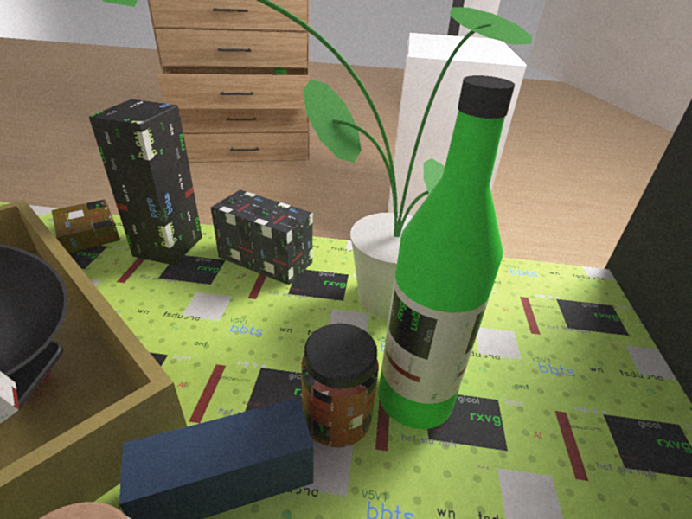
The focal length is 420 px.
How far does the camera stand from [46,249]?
49.7 cm

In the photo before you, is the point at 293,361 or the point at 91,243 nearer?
the point at 293,361

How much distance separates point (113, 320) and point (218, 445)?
162mm

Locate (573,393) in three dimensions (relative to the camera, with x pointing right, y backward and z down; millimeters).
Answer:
(235, -439, 139)

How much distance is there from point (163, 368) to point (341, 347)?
0.699 feet

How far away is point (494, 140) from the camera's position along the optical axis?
0.259 metres

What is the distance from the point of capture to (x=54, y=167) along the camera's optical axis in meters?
2.221

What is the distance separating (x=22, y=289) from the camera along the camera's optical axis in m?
0.412

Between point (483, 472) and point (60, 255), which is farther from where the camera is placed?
point (60, 255)

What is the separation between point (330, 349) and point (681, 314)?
15.71 inches

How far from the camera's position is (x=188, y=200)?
58.0 centimetres

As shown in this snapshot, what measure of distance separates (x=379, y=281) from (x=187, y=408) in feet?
0.764

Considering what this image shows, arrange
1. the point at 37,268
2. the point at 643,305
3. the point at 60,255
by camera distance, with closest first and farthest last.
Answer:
the point at 37,268
the point at 60,255
the point at 643,305

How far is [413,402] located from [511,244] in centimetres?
160.6

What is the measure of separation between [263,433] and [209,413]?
3.95 inches

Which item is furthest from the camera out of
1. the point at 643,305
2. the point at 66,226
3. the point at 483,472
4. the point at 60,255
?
the point at 66,226

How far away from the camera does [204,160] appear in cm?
233.9

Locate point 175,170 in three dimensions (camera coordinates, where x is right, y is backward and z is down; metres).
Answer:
(-0.218, -0.540, -0.113)

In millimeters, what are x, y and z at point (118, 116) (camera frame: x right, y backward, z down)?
(-257, -478, -162)

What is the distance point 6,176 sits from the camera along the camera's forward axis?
83.16 inches

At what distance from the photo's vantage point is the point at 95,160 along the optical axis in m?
2.312

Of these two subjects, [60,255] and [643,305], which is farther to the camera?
[643,305]

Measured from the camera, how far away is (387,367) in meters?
0.384
